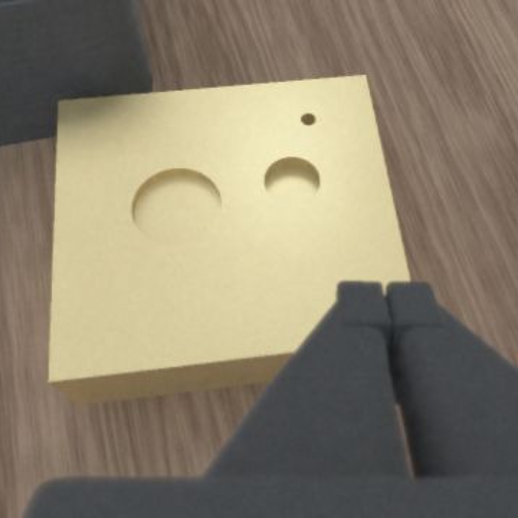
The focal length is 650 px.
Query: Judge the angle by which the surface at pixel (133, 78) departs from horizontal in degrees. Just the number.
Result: 90
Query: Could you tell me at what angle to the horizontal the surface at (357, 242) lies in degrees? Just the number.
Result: 0
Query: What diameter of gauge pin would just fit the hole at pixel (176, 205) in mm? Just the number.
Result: 28
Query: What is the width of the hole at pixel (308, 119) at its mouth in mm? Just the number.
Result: 5
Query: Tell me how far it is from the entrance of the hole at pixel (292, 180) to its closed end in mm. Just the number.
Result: 6
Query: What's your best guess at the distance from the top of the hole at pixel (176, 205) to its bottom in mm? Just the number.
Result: 4
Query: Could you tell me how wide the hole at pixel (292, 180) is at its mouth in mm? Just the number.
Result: 19
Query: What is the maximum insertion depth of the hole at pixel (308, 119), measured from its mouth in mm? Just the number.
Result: 6
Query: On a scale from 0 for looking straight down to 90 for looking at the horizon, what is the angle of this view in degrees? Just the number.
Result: 25
